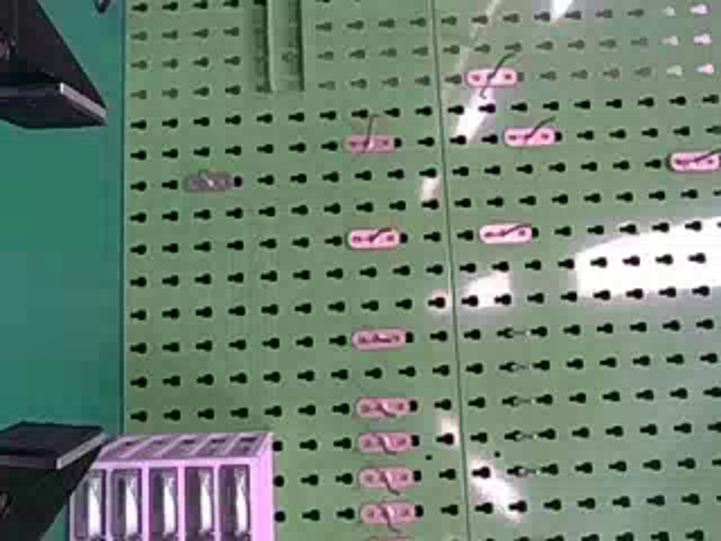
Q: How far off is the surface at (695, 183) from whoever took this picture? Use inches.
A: Maybe 31.0 inches.
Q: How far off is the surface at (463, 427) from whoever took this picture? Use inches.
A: Maybe 28.5 inches.
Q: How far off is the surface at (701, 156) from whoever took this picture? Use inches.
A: Maybe 31.0 inches.
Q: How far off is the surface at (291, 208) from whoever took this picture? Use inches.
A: Maybe 29.2 inches.
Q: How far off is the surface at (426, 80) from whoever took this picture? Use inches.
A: Maybe 31.0 inches.
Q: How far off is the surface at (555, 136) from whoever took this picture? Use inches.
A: Maybe 31.1 inches.
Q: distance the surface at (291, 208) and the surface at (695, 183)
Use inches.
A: Estimated: 24.6 inches.
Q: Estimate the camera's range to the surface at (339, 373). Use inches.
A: About 29.3 inches from the camera.
